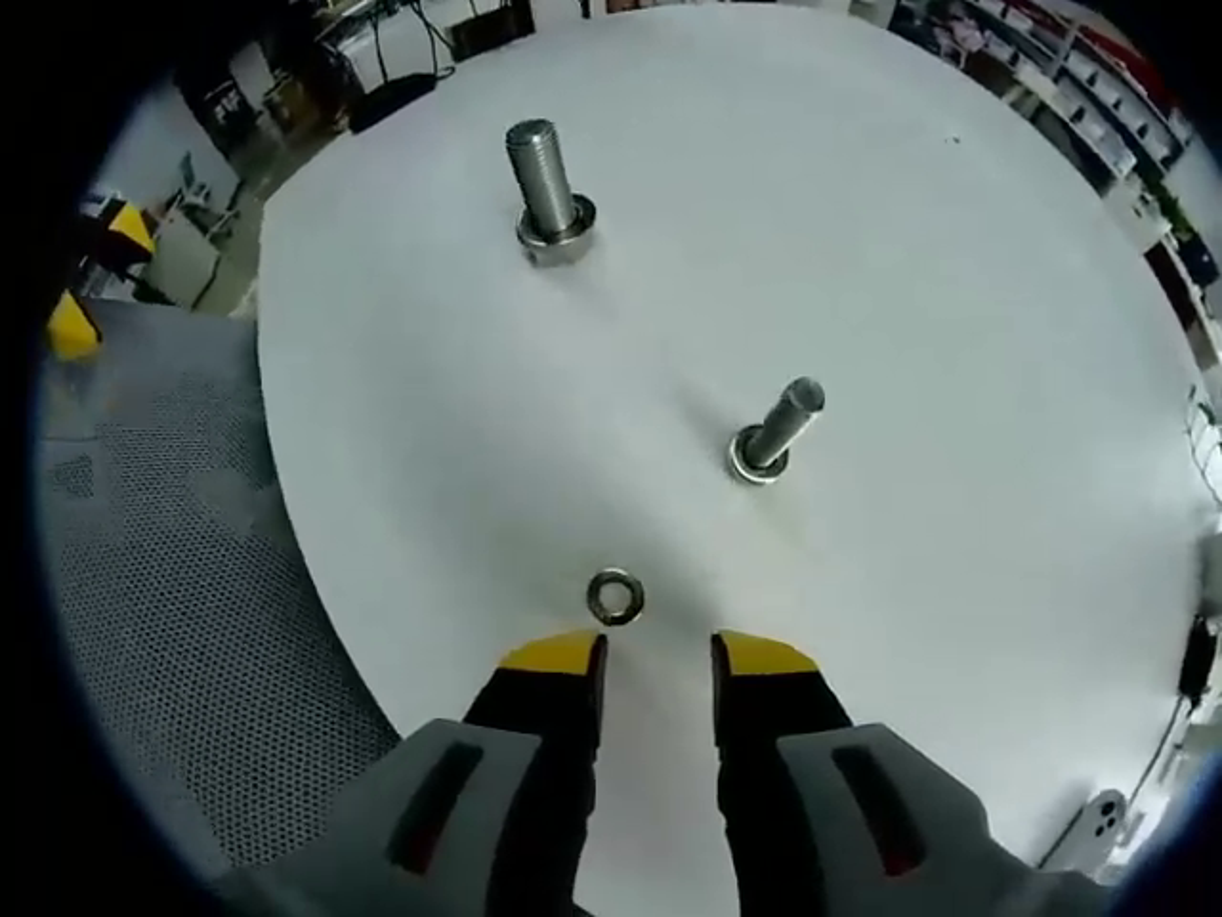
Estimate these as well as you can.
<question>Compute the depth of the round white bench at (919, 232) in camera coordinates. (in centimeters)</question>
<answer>17.4 centimeters.</answer>
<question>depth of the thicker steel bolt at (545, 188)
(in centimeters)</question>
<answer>13.0 centimeters.</answer>
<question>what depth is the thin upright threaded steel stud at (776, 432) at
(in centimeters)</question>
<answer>10.8 centimeters.</answer>
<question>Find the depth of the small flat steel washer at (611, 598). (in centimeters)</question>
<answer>13.4 centimeters.</answer>
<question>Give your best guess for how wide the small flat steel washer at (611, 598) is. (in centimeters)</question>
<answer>2.0 centimeters.</answer>
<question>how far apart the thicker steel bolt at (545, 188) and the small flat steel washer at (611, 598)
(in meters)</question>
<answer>0.157 meters.</answer>
